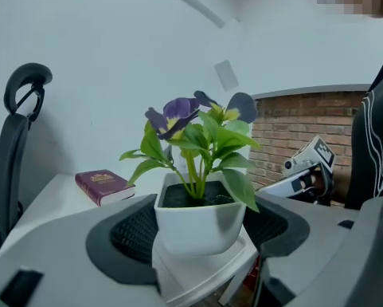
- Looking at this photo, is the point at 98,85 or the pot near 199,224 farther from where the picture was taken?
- The point at 98,85.
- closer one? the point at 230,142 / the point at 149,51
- The point at 230,142.
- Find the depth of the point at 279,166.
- 0.699 m.
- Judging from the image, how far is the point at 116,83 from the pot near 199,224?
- 0.662 m.
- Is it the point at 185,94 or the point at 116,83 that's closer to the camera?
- The point at 116,83.
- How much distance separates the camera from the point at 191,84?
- 0.703 m.
